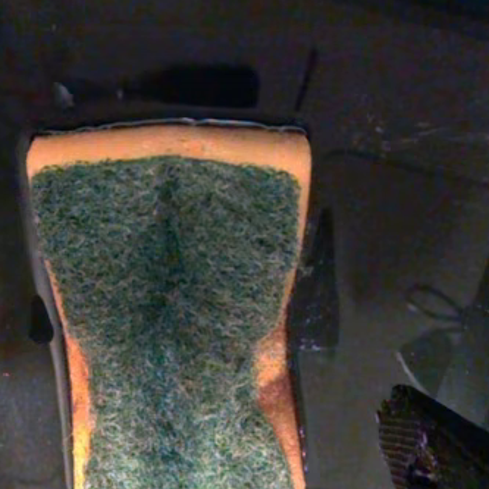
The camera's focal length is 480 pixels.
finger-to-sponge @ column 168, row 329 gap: 2 centimetres
